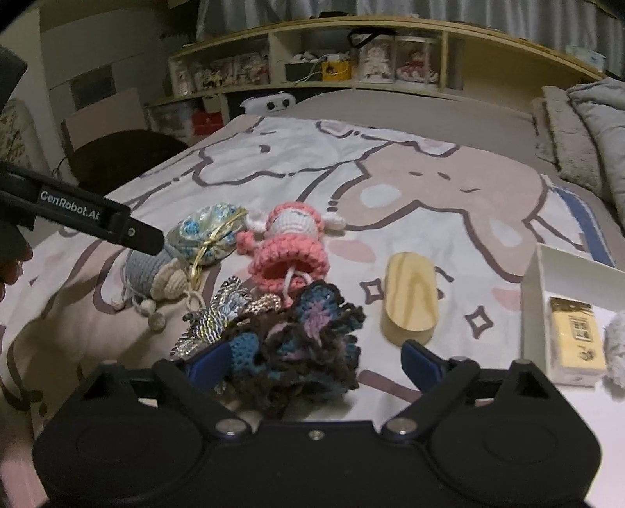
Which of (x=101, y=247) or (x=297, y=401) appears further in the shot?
(x=101, y=247)

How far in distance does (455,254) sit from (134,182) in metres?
0.512

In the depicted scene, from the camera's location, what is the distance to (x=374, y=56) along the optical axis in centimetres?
92.0

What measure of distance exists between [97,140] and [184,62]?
680mm

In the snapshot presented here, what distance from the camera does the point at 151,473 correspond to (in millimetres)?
37

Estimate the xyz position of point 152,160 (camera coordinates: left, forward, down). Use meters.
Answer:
(0.679, 0.988, -0.455)

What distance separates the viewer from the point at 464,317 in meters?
0.229

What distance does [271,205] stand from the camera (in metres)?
0.360

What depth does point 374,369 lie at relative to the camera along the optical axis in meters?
0.199

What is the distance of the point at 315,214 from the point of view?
27.8 cm

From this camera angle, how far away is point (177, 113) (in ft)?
4.606

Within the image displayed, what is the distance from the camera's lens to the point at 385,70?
0.947 meters

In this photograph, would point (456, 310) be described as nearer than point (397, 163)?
Yes

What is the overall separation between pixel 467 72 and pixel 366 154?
978mm

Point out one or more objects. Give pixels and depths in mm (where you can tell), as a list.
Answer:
- yellow packet [575, 340]
- white box [547, 273]
- wooden block [409, 298]: 225 mm

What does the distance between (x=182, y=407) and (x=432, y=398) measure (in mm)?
64

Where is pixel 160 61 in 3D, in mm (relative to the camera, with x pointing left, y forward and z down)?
(1343, 1703, -1776)

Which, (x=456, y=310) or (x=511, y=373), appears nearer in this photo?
(x=511, y=373)
